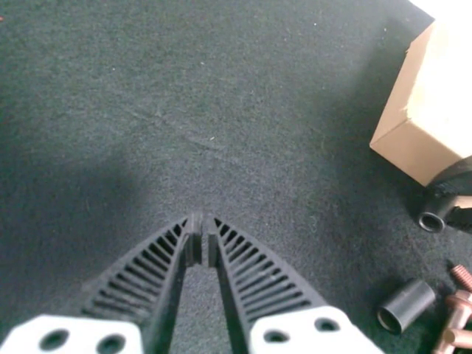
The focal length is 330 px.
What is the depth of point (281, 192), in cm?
20.2
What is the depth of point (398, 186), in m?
0.232
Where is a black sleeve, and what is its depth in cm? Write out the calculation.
Position in the image: (405, 306)
Opposite edges: (382, 327), (426, 283)
Apparent span = sqrt((426 - 382)^2 + (327 - 283)^2) = 62 px
True span: about 3.8 cm
Depth = focal length * true span / apparent span = 330 * 3.8 / 62 = 20.2 cm
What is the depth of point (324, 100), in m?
0.241
